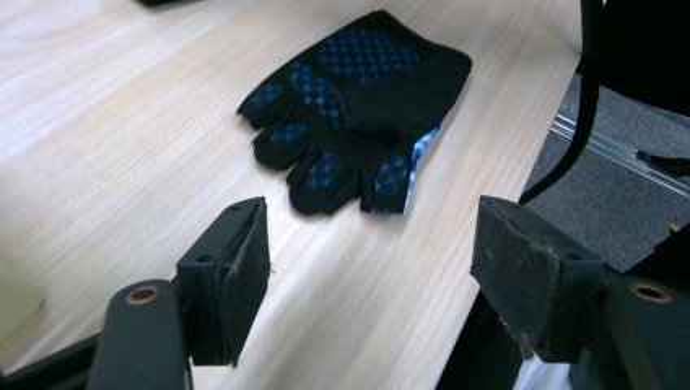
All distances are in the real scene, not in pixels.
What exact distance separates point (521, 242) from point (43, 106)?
203 mm

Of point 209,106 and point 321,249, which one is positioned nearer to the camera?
point 321,249

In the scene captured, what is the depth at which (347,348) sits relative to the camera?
127 millimetres

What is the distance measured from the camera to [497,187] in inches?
6.83

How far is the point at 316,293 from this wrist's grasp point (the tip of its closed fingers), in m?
0.043

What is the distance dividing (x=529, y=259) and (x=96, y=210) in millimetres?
153

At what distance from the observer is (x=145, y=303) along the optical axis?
6.3 centimetres

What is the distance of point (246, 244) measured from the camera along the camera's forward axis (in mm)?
80

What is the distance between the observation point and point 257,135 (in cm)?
16.8

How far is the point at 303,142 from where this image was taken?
162mm

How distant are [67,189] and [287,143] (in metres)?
0.091

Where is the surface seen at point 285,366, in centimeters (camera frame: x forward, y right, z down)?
(12.2, -2.1, 5.9)

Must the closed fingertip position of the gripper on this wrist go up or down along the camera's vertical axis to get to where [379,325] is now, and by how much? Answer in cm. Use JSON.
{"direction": "down", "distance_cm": 4.2}

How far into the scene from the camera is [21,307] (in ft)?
0.371

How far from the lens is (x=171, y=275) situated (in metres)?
0.131

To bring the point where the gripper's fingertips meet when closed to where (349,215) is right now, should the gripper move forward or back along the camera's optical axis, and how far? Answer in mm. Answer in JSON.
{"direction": "forward", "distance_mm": 41}

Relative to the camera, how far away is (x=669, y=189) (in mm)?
1113

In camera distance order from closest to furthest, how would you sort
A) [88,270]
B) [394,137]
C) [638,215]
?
[88,270], [394,137], [638,215]

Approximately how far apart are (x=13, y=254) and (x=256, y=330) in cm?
9.3

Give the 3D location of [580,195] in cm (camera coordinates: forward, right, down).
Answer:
(106.0, 71.0, 0.2)

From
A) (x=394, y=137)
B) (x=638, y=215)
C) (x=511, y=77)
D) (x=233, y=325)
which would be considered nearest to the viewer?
(x=233, y=325)

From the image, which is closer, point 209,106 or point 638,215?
point 209,106

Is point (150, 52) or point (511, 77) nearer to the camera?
point (150, 52)

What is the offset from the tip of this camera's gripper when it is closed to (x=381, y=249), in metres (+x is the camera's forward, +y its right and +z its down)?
(0.035, 0.006, 0.015)

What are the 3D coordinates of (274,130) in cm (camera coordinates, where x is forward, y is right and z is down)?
(16.5, -3.3, -3.0)

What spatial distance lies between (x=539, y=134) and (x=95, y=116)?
0.743 ft

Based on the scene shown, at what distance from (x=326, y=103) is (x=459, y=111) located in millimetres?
76
